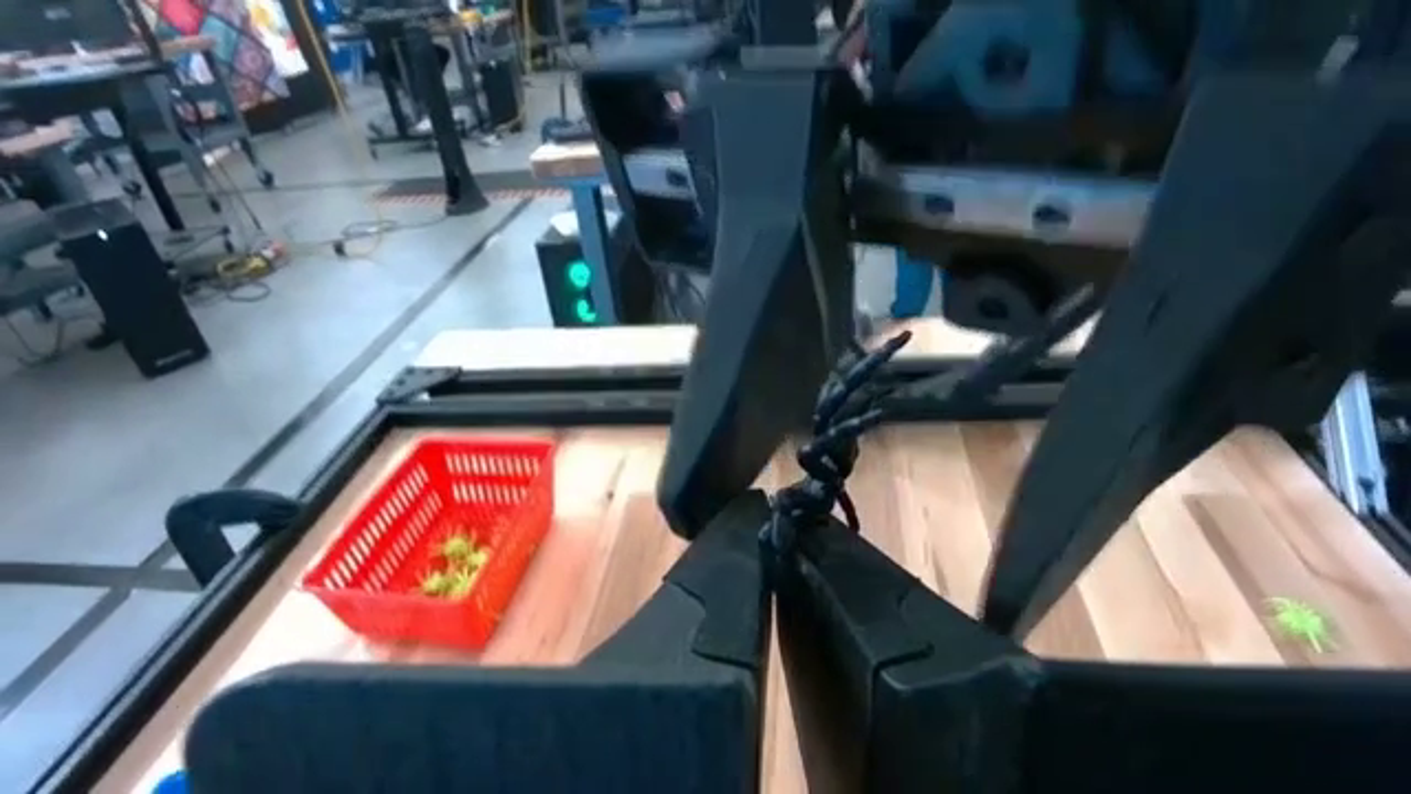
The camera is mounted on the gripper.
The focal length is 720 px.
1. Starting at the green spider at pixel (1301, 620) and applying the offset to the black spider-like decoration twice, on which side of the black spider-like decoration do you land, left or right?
Left.
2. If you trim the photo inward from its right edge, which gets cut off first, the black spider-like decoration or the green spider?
The green spider.
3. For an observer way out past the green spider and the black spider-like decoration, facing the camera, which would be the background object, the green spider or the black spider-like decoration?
The black spider-like decoration.
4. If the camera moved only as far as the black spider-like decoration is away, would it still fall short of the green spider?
Yes.
